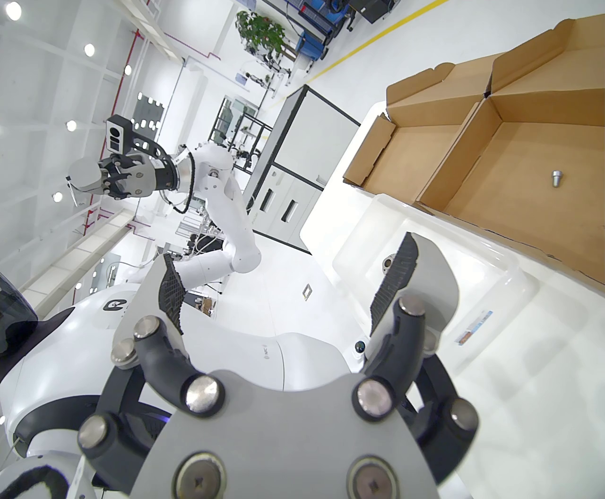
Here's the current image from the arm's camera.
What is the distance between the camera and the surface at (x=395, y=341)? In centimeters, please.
6.6 centimeters
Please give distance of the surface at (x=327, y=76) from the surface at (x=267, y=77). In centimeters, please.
165.6 centimeters
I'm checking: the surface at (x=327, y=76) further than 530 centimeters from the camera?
no
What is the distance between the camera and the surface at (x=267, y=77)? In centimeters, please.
469.4 centimeters
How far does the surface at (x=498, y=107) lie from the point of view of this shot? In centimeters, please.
36.0 centimeters
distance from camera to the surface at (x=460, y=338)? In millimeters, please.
277 millimeters
